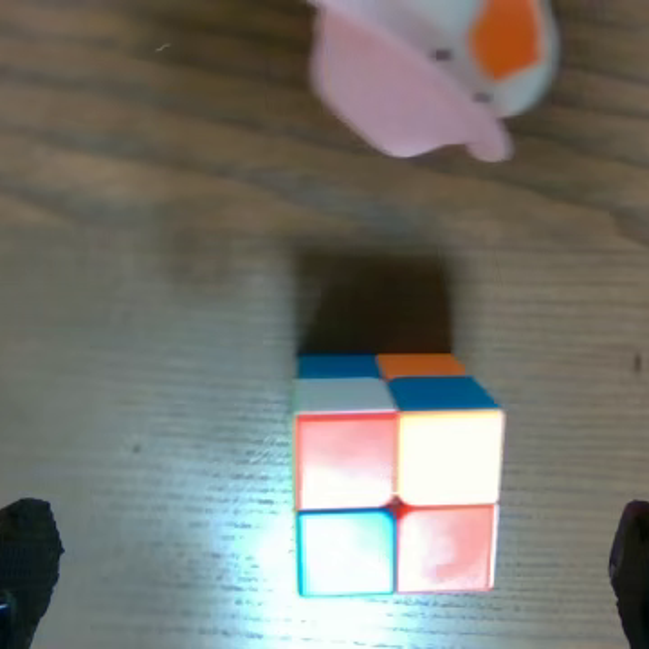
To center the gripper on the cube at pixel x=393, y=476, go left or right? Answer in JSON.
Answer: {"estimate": "right"}
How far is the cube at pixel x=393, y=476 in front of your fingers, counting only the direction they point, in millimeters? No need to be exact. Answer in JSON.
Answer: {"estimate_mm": 38}
